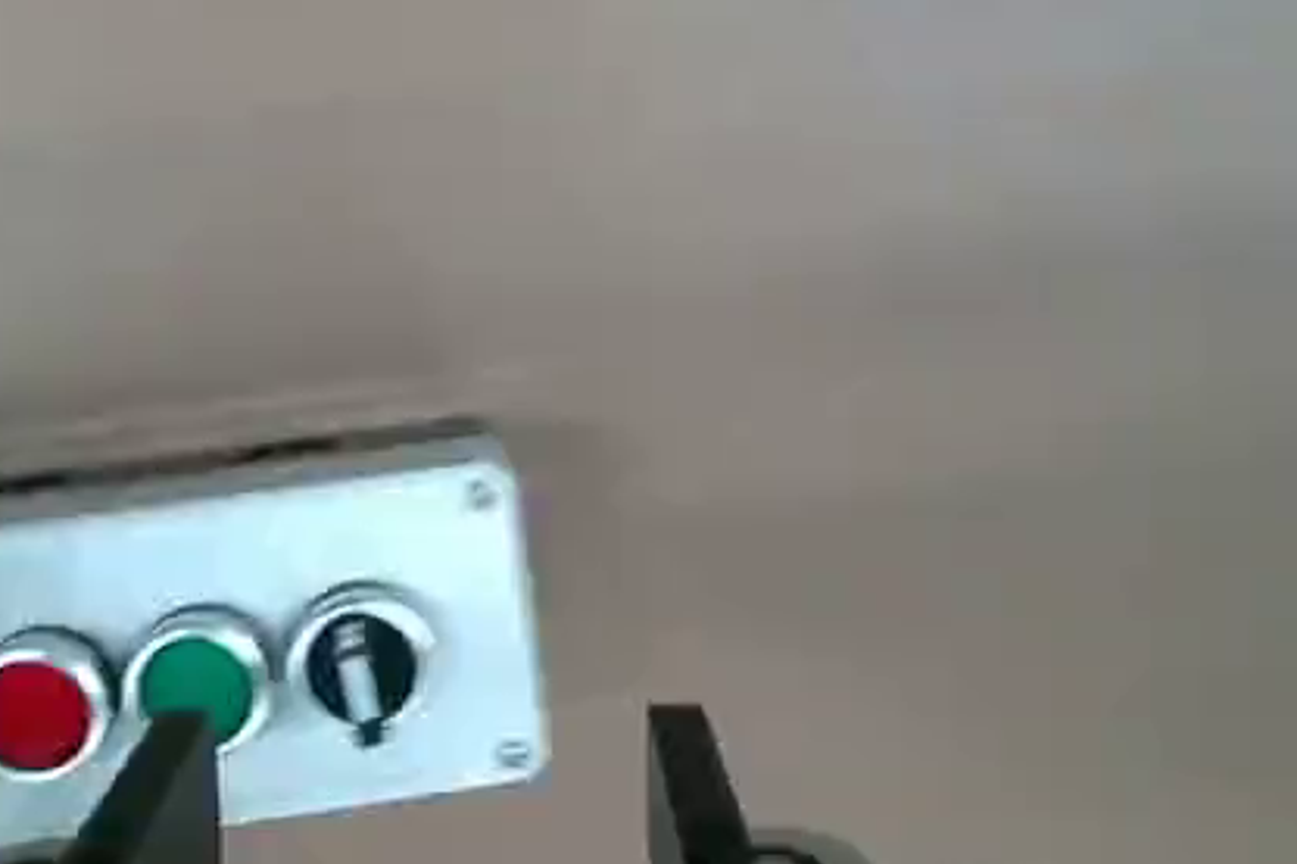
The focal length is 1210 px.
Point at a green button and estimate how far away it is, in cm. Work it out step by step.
Pixel: (194, 675)
Edge pixels: (144, 665), (253, 703)
Size in the image = √((253 − 144)² + (703 − 665)²) = 115 px
Physical size ≈ 2.3 cm
Distance = focal length × physical size / size in the image = 1210 × 2.3 / 115 = 24.2 cm
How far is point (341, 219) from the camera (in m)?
0.32
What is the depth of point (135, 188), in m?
0.31
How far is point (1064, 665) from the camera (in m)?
0.34
